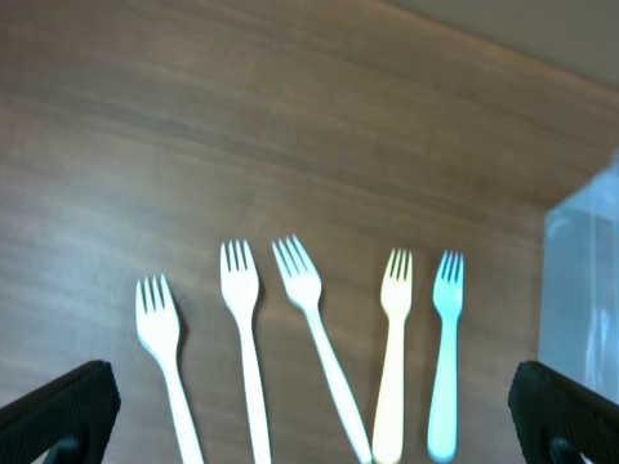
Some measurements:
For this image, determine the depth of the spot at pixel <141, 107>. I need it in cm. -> roughly 38 centimetres
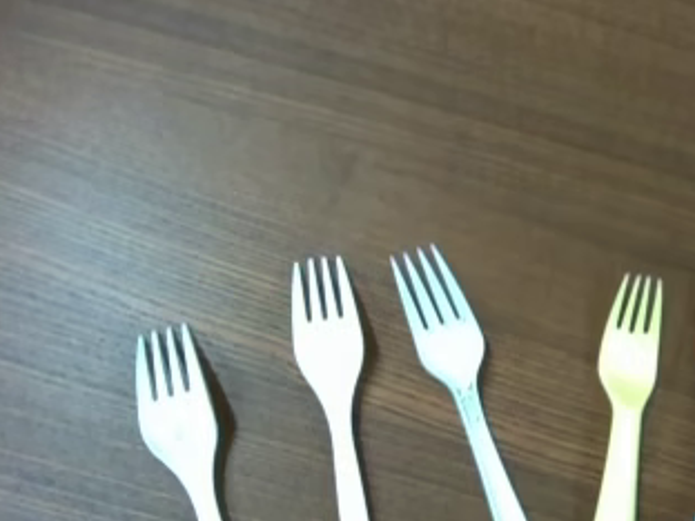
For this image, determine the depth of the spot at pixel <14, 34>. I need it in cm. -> roughly 34 centimetres
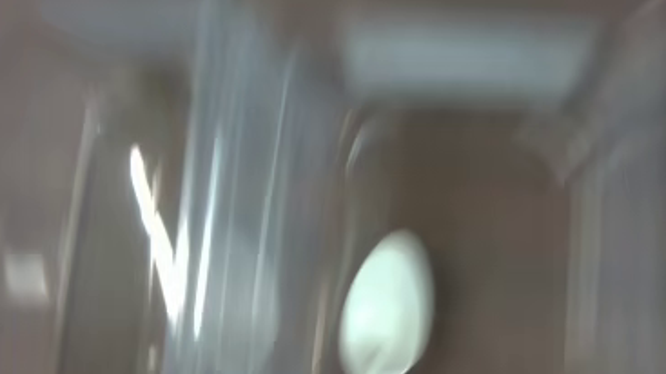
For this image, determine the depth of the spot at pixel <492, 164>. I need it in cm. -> roughly 23 centimetres
